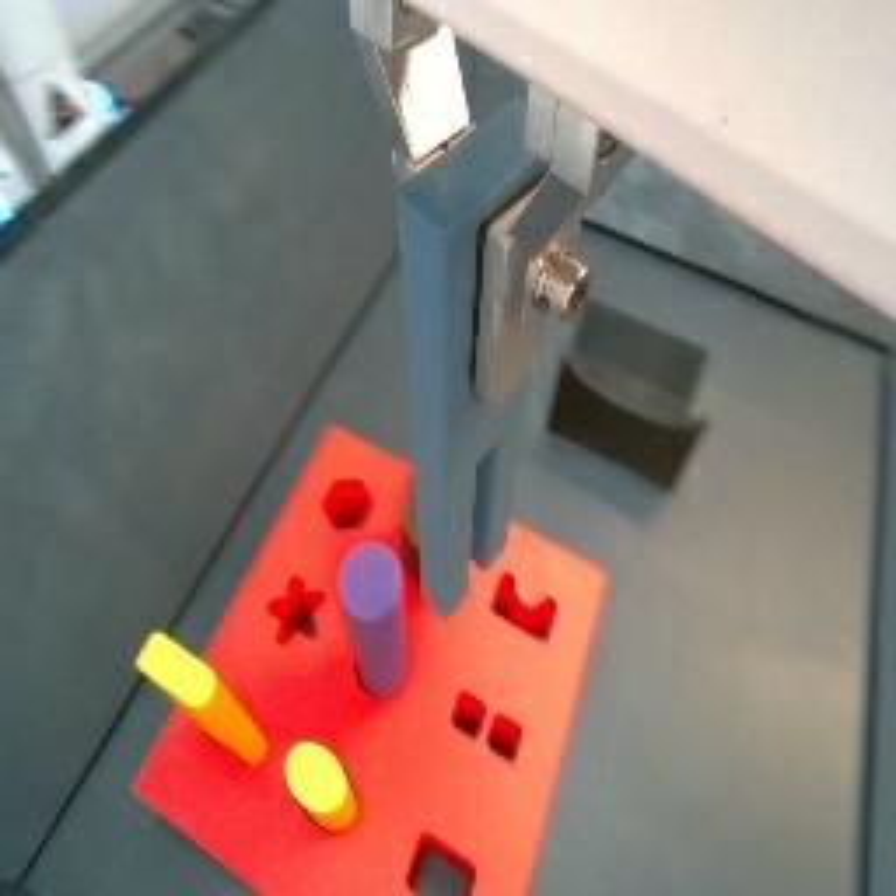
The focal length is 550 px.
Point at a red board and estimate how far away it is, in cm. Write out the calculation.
Pixel: (463, 761)
Edges: (226, 620), (550, 794)
Apparent size = sqrt((550 - 226)**2 + (794 - 620)**2) = 368 px
Real size ~ 22.8 cm
Depth = focal length * real size / apparent size = 550 * 22.8 / 368 = 34.1 cm
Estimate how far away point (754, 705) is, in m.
0.40
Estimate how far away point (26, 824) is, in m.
0.35
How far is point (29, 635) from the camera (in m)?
0.35
